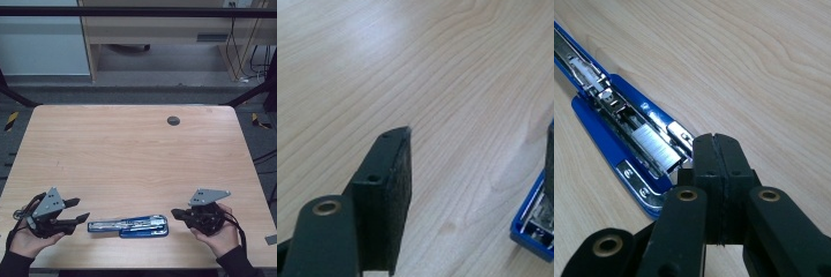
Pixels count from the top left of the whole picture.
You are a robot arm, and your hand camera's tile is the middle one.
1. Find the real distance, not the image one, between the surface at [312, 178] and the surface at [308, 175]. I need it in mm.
4
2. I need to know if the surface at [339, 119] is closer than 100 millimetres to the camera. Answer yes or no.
No.
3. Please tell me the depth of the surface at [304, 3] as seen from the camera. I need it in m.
0.331
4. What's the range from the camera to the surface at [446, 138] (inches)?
8.6
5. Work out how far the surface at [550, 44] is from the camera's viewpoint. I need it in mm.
260
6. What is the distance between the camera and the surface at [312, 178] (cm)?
21.2
